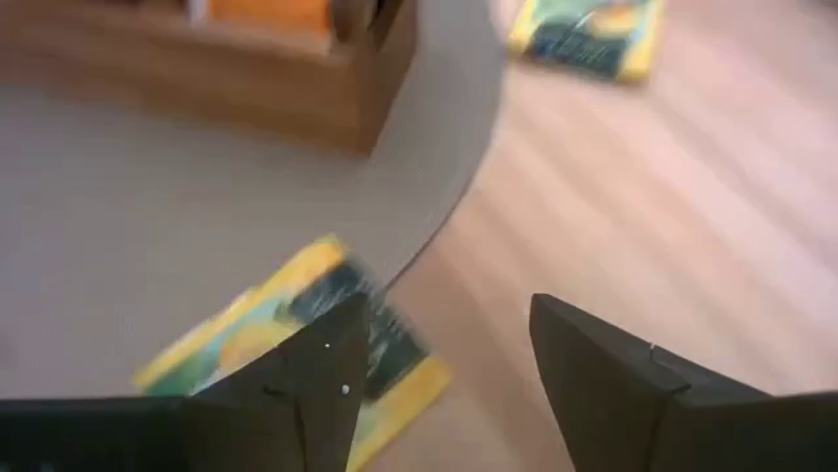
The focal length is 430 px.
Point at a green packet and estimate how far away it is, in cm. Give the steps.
Location: (592, 34)
Edges: (510, 40), (655, 40)
Apparent span = 655 - 510 = 145 px
Real span ≈ 7.0 cm
Distance from the camera = focal length × real span / apparent span = 430 × 7.0 / 145 = 20.8 cm
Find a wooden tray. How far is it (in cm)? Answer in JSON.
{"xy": [128, 54], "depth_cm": 16.7}
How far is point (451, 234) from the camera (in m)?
0.159
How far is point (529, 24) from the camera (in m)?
0.212
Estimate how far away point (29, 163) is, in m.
0.181
